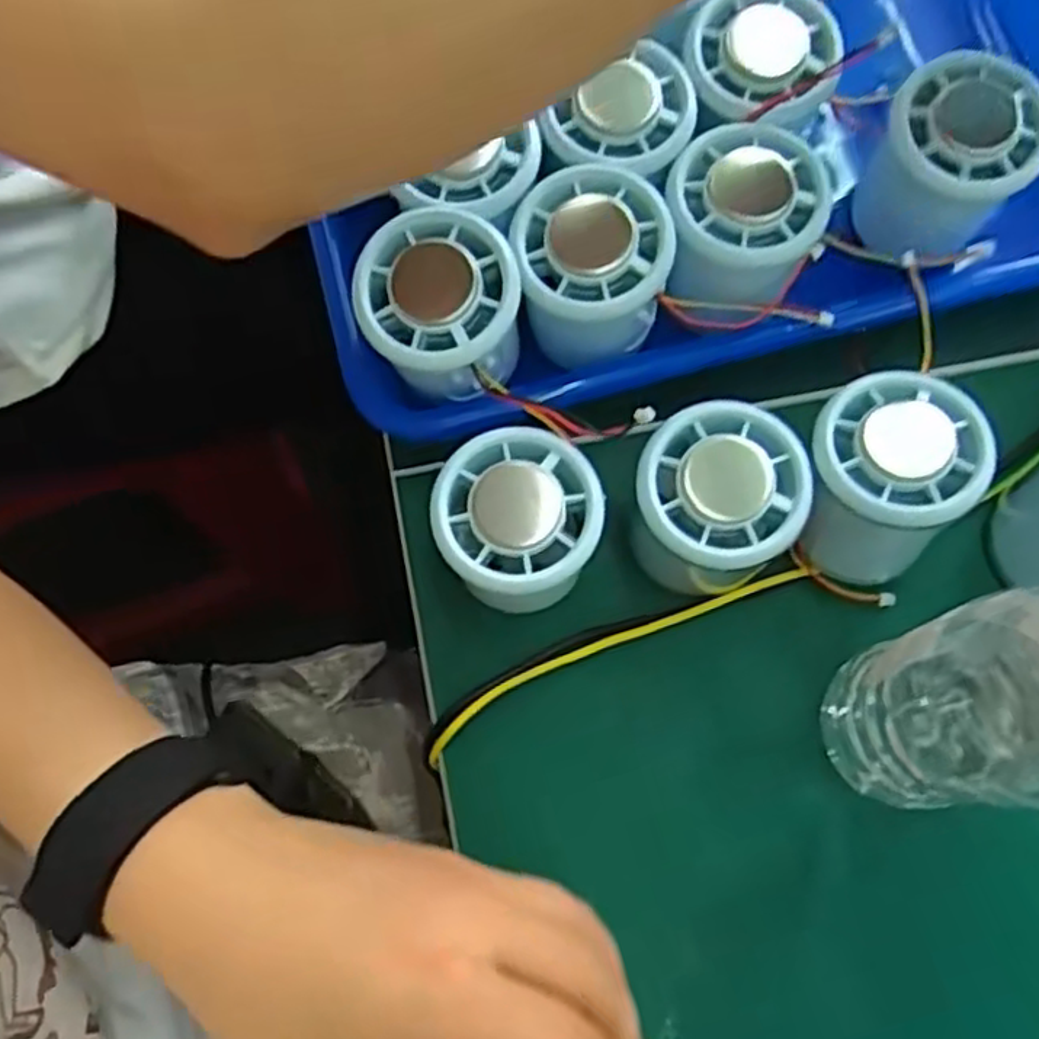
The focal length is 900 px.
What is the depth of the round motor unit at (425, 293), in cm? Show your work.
Edge pixels: (435, 208), (435, 400)
Physical size: about 6.9 cm
Apparent size = 400 - 208 = 192 px
Distance = focal length * physical size / apparent size = 900 * 6.9 / 192 = 32.3 cm
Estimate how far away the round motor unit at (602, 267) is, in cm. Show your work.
Edge pixels: (589, 165), (589, 365)
Physical size: about 7.3 cm
Apparent size = 365 - 165 = 200 px
Distance = focal length * physical size / apparent size = 900 * 7.3 / 200 = 32.9 cm
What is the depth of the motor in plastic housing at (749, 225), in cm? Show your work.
Edge pixels: (747, 123), (747, 325)
Physical size: about 7.3 cm
Apparent size = 325 - 123 = 202 px
Distance = focal length * physical size / apparent size = 900 * 7.3 / 202 = 32.5 cm
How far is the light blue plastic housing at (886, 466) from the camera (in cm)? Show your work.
Edge pixels: (881, 372), (881, 589)
Physical size: about 7.6 cm
Apparent size = 589 - 372 = 217 px
Distance = focal length * physical size / apparent size = 900 * 7.6 / 217 = 31.5 cm
